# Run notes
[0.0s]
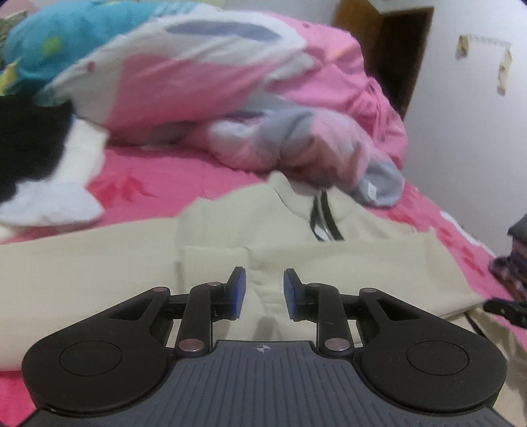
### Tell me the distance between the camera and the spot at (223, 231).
About 10 in from the camera.

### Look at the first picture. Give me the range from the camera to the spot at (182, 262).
Around 8 in.

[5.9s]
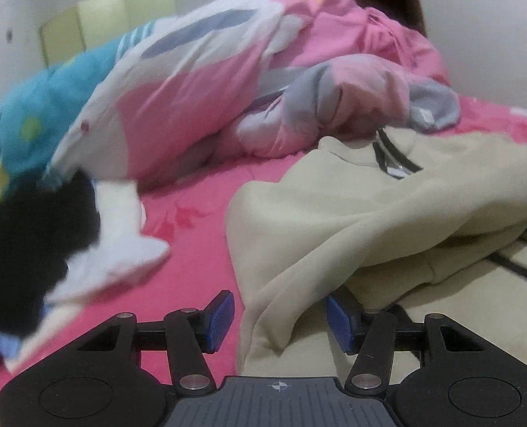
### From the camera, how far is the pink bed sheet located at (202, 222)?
About 15 in from the camera.

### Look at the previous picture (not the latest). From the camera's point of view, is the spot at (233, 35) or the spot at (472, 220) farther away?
Farther: the spot at (472, 220)

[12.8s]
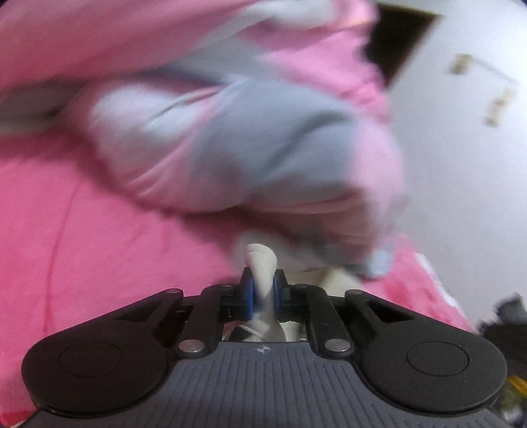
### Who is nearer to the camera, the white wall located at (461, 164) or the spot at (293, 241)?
The spot at (293, 241).

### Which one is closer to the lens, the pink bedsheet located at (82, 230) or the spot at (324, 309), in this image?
The spot at (324, 309) is closer.

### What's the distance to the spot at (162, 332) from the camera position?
It's roughly 3 in from the lens.

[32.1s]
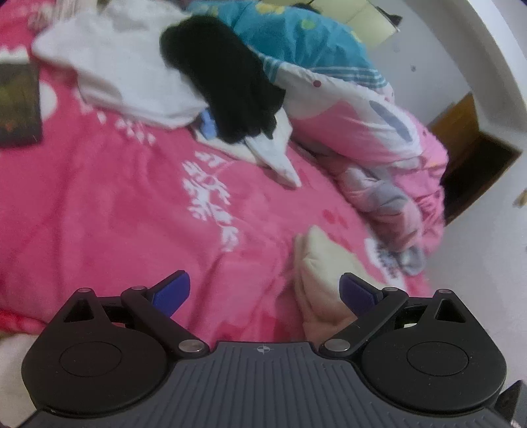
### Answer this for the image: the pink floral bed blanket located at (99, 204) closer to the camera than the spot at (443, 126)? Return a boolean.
true

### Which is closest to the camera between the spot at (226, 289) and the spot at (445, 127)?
the spot at (226, 289)

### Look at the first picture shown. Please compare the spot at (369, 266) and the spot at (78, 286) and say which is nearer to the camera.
The spot at (78, 286) is closest.

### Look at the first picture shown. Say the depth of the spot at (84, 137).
It's 13 in away.

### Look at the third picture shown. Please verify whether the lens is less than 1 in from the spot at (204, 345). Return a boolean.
false

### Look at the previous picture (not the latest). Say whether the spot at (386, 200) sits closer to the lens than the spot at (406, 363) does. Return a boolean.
false

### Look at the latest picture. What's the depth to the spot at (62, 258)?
Roughly 4 in.

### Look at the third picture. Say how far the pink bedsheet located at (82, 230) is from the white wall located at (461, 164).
Around 64 in, point to point.

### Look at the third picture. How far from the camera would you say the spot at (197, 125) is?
The camera is 6 in from the spot at (197, 125).

